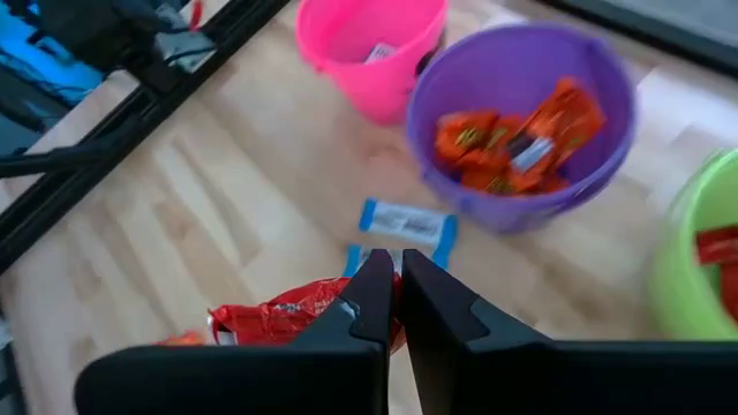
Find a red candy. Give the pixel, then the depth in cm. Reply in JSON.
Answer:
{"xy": [279, 314], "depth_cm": 11.9}

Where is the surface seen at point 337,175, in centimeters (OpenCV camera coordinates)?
(-3.2, -3.4, 41.2)

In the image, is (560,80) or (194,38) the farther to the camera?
(194,38)

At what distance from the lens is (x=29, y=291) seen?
0.492 meters

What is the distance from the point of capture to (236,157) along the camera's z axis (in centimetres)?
46.8

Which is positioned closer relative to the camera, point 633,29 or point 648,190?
point 648,190

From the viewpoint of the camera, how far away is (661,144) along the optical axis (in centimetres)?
32.3

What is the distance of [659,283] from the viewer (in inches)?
9.25

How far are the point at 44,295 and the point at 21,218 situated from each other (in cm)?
13.7

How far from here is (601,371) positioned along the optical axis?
0.115 feet

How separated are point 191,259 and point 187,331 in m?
0.080

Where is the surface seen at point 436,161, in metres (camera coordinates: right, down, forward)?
(0.059, -0.037, 0.315)

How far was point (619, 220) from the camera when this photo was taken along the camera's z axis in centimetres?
31.1

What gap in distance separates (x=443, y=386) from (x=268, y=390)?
0.045 m

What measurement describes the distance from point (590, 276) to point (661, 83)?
197mm

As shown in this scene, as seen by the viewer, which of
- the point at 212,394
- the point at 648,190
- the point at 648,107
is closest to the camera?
the point at 212,394

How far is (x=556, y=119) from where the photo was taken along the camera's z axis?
0.290m

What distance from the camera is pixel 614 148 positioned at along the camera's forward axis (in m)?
0.237
